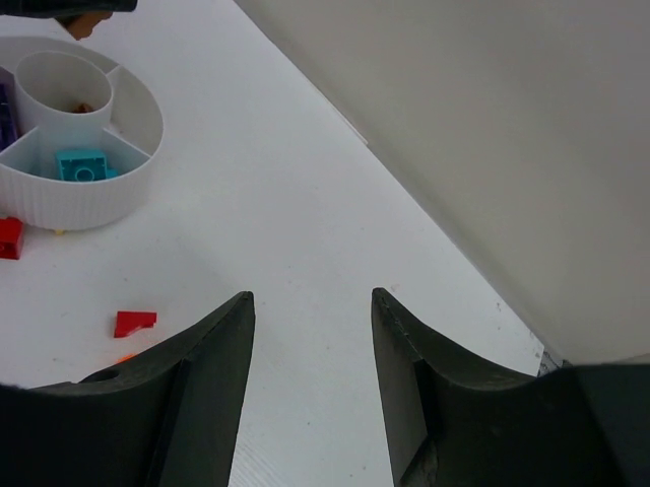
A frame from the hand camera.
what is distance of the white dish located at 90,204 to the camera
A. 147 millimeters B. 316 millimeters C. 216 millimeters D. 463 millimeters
B. 316 millimeters
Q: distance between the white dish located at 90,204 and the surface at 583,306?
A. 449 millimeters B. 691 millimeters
B. 691 millimeters
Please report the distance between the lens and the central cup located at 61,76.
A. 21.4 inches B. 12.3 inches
B. 12.3 inches
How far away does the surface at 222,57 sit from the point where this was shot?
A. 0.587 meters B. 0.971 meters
A. 0.587 meters
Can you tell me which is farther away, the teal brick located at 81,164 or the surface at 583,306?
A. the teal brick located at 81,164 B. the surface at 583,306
B. the surface at 583,306
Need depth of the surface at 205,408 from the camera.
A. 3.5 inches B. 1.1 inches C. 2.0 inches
A. 3.5 inches
